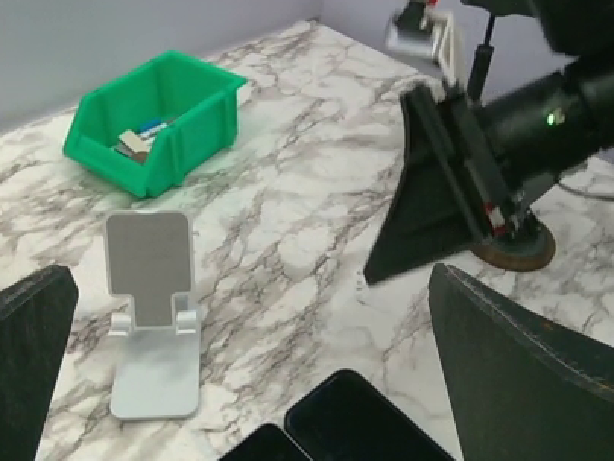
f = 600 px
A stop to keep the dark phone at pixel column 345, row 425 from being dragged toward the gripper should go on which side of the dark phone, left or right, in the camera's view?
Left.

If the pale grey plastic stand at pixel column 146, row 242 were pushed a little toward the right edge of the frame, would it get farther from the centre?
No.

